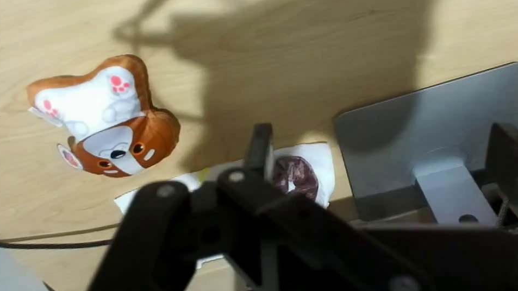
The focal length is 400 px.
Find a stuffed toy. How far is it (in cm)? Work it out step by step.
Position in the image: (107, 120)
Endpoints: (80, 75), (137, 173)
Span in pixels = √((137 - 80)² + (173 - 75)²) = 113 px
Physical span ≈ 11.3 cm
Distance from the camera = focal length · physical span / span in pixels = 400 · 11.3 / 113 = 40.0 cm
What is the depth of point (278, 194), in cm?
10.6
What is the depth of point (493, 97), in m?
0.499
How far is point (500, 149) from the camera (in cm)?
15.1
